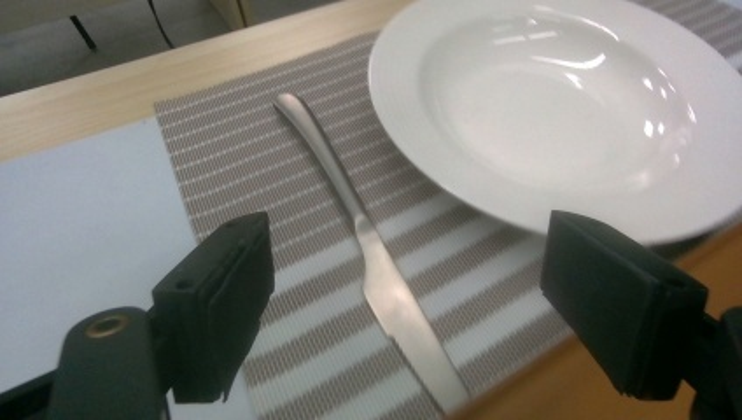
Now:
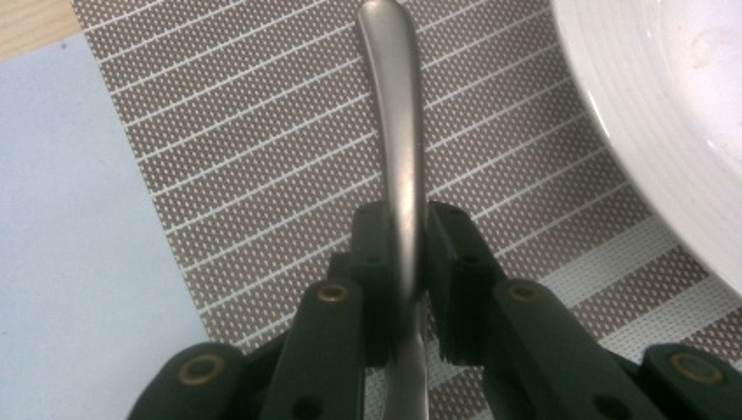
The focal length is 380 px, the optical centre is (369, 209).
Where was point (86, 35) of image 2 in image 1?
[157, 117]
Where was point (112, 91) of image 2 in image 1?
[166, 140]
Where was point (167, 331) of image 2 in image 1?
[176, 246]
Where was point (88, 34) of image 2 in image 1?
[158, 116]
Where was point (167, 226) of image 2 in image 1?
[184, 198]
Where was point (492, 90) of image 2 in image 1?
[365, 136]
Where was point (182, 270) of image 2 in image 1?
[189, 218]
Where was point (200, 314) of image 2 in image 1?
[195, 237]
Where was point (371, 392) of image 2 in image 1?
[285, 271]
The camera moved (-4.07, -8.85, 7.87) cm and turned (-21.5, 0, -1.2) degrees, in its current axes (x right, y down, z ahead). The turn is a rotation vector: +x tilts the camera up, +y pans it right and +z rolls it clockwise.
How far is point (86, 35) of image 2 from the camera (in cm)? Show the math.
Match in image 1: (157, 117)
Lens distortion: small
Without the rotation = (157, 117) rotated by (21.5, 0, 1.2) degrees = (121, -64)
Shift in y = -64 − 35 = -99 px
Pixels from centre = -64 − 209 = -273 px
Depth = (focal length × move down − pixels from centre × move ahead) / shift = (380 × (-8.85) − (-273) × 7.87) / (-99) = (-3363 − (-2148.51)) / (-99) = -1214.49 / (-99) = 12.3 cm
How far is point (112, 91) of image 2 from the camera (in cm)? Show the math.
Match in image 1: (166, 140)
Lens distortion: small
Without the rotation = (166, 140) rotated by (21.5, 0, 1.2) degrees = (137, -32)
Shift in y = -32 − 91 = -123 px
Pixels from centre = -32 − 209 = -241 px
Depth = (focal length × move down − pixels from centre × move ahead) / shift = (380 × (-8.85) − (-241) × 7.87) / (-123) = (-3363 − (-1896.67)) / (-123) = -1466.33 / (-123) = 11.9 cm
